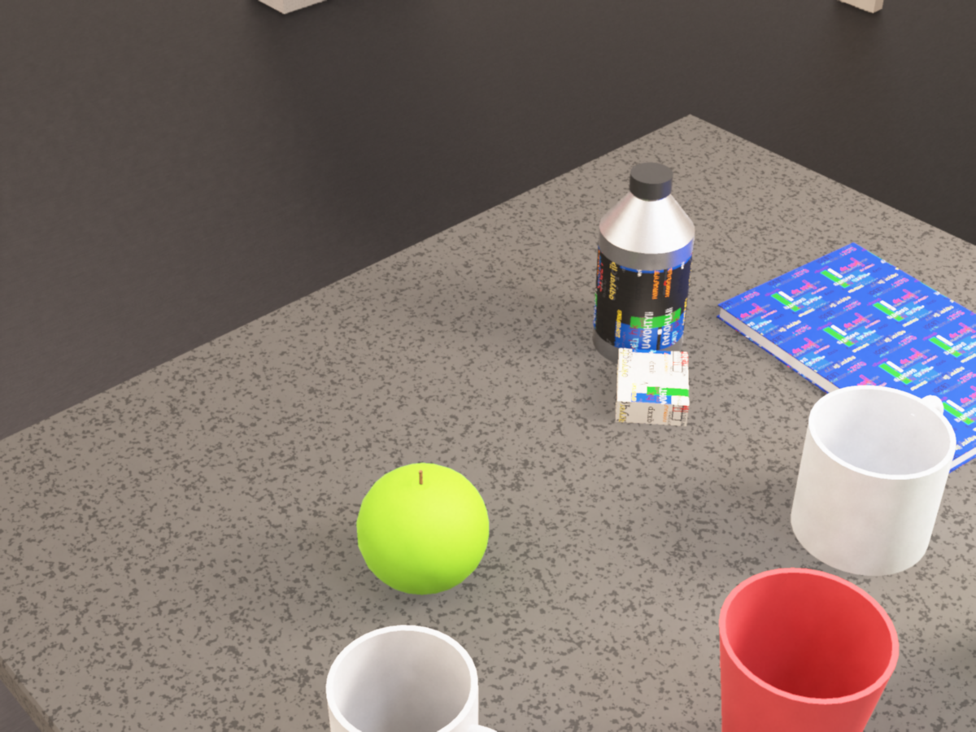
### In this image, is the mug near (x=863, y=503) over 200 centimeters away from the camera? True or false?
False

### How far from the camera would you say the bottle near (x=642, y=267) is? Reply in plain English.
Around 96.4 centimeters.

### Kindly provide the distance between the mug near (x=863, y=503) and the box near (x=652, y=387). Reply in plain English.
Around 19.6 centimeters.

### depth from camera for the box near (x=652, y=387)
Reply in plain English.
It's about 96.7 centimeters away.

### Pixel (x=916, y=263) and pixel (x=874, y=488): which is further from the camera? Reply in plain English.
The farther one is pixel (x=916, y=263).

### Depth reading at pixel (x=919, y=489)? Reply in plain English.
81.0 centimeters or so.

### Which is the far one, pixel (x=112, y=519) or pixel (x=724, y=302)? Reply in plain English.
Looks like pixel (x=724, y=302).

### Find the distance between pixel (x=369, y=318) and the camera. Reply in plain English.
Somewhere near 106.7 centimeters.

